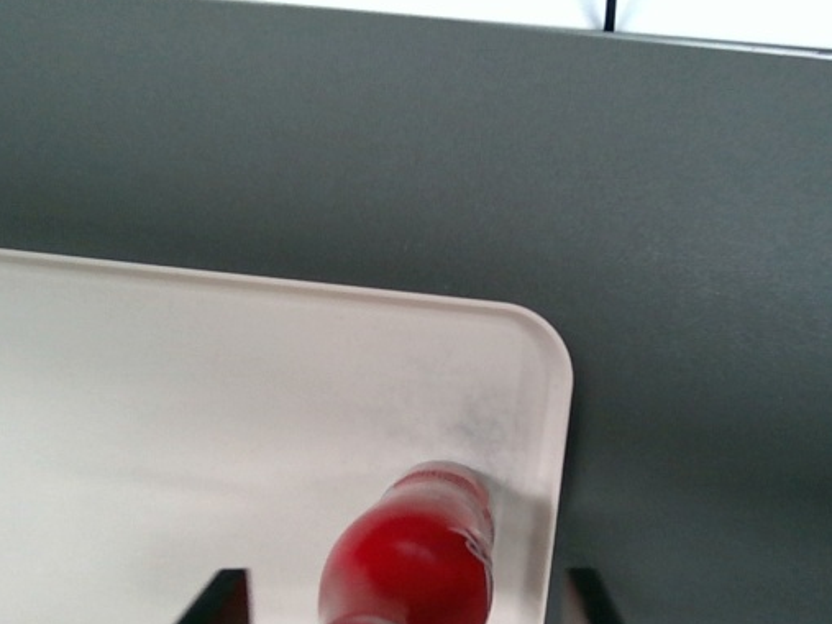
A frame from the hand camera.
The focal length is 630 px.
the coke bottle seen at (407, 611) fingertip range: 0.6 cm
